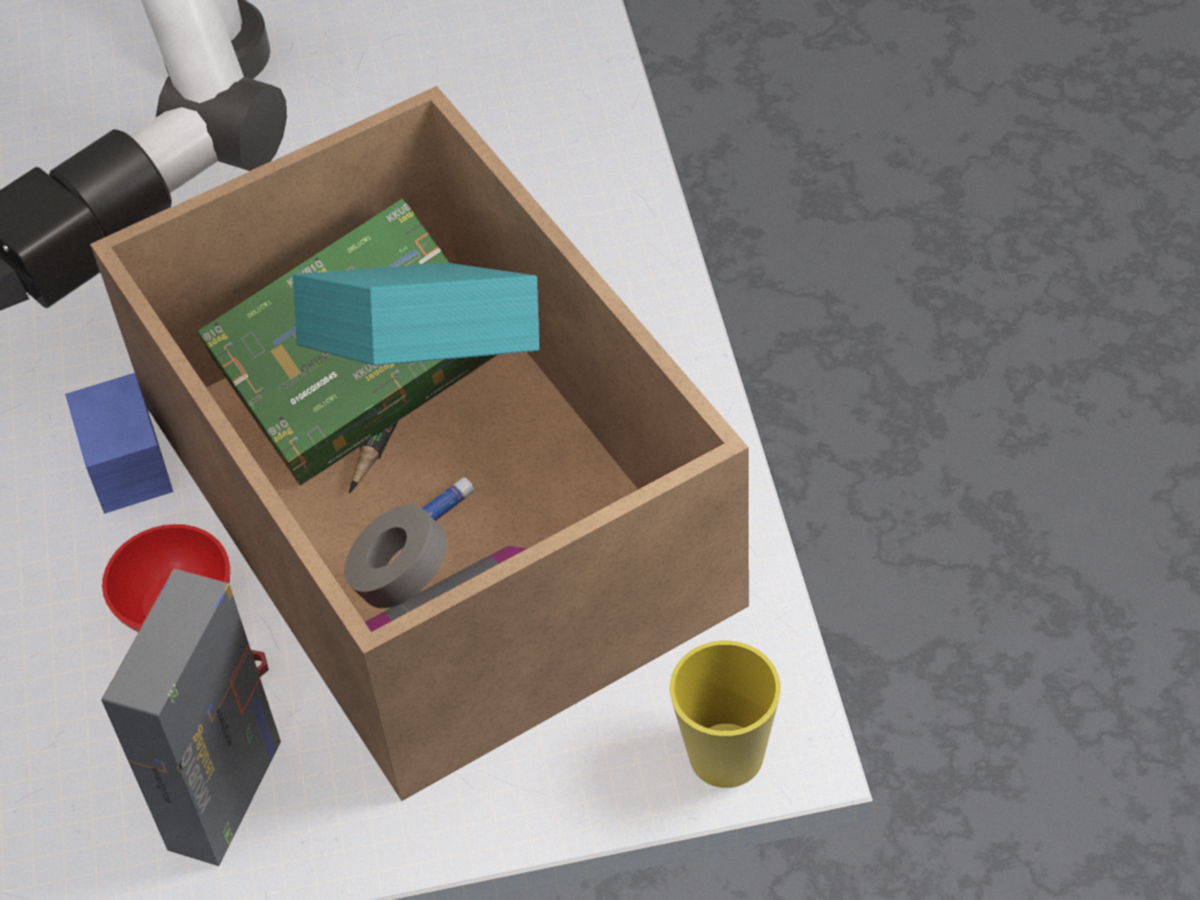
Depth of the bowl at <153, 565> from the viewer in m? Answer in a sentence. The bowl at <153, 565> appears at a camera distance of 1.49 metres.
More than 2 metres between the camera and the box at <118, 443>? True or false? False.
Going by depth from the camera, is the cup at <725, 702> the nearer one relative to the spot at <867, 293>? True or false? True.
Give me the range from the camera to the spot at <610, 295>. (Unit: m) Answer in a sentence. From the lens, the spot at <610, 295> is about 1.41 metres away.
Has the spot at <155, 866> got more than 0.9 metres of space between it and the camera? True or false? True.
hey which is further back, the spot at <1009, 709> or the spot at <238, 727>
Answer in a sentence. Between the spot at <1009, 709> and the spot at <238, 727>, the more distant from the lens is the spot at <1009, 709>.
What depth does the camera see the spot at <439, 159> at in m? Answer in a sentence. In camera coordinates, the spot at <439, 159> has a depth of 1.57 metres.
